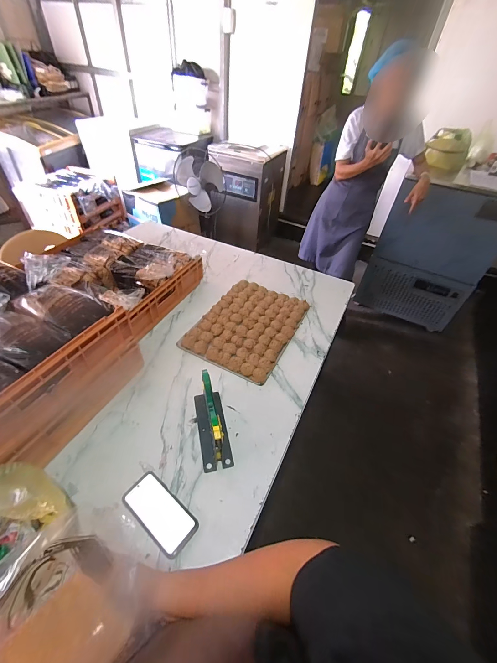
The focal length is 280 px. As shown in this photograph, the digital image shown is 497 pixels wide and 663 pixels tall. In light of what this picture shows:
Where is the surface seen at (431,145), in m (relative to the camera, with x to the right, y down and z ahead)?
(1.063, -1.079, 1.620)

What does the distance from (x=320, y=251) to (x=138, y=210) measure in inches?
59.88

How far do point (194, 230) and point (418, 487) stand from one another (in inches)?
87.10

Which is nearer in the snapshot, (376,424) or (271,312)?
(271,312)

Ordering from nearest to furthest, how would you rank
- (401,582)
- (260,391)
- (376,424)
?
(260,391) < (401,582) < (376,424)

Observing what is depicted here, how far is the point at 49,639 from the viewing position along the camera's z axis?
1.033 ft

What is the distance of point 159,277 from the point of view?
997 millimetres

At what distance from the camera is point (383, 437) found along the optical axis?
167.7cm

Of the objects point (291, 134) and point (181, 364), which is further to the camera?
point (291, 134)

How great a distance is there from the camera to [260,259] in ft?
4.543

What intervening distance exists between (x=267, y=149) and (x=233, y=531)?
98.98 inches

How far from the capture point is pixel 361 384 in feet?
6.189

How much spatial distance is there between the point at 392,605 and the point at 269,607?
4.505 feet

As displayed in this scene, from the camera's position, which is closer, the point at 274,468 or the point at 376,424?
the point at 274,468

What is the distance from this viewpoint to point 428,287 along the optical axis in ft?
5.533

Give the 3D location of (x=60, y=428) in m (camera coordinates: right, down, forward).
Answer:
(-0.449, 0.231, 0.666)

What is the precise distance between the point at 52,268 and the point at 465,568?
1.854 m

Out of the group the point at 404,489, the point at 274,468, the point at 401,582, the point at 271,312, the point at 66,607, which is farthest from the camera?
the point at 404,489

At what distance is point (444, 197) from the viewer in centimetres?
146.6

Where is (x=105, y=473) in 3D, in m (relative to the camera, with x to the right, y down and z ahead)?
(-0.339, 0.336, 0.660)

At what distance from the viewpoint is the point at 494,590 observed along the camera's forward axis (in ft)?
3.658

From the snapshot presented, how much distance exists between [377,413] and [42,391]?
69.32 inches

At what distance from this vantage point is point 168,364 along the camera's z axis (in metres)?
0.891
